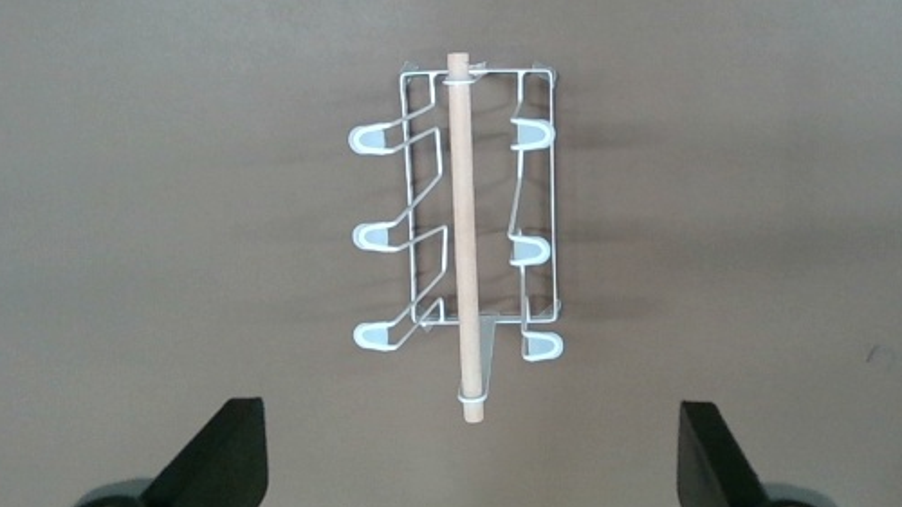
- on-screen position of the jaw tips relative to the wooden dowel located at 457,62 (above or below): below
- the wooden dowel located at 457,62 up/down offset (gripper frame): 11 centimetres up
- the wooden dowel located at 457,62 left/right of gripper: left
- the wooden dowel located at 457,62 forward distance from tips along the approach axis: 28 centimetres
